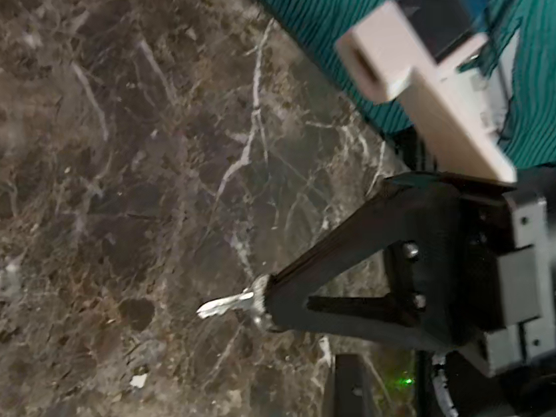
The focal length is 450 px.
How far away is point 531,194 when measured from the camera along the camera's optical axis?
148 millimetres

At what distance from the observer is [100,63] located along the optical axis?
27.7 cm

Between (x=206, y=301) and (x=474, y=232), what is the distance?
0.509ft

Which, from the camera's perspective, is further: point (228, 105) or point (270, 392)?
point (228, 105)

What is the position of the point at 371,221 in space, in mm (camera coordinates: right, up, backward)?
(40, -5, -184)

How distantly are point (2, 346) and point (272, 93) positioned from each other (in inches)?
9.98

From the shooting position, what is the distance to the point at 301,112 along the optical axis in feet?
1.316

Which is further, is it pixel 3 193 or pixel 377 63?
pixel 3 193

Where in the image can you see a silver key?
(228,305)

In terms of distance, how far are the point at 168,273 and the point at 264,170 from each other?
113 mm

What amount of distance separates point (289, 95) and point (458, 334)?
0.269m

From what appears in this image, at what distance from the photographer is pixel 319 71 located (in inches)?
17.64

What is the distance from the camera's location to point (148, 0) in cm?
32.3

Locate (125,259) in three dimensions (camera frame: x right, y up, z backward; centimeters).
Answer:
(-7.4, -2.4, -24.3)

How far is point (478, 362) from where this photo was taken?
167 millimetres

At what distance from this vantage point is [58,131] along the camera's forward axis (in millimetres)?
246

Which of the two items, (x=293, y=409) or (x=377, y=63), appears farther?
(x=293, y=409)

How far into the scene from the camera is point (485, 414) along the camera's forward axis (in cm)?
35.1
